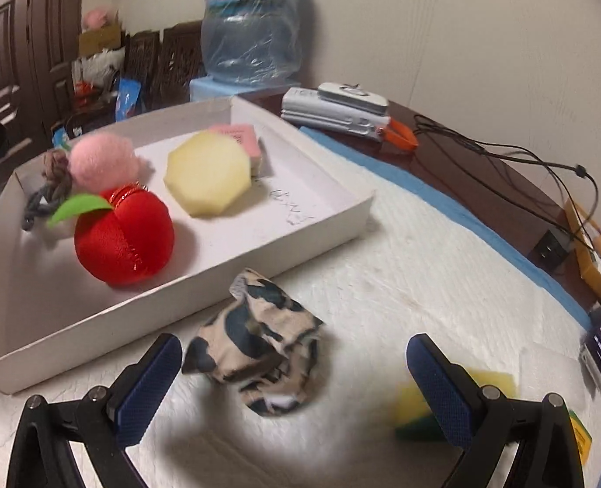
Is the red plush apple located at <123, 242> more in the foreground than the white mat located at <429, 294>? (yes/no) Yes
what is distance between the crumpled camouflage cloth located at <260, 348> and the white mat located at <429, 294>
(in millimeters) Approximately 131mm.
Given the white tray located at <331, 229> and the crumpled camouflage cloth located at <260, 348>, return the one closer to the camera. Looks like the crumpled camouflage cloth.
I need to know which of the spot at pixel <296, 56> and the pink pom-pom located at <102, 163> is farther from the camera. That would be the spot at pixel <296, 56>.
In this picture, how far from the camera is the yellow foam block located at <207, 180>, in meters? That's 0.178m.
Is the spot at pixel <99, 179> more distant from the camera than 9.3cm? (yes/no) Yes
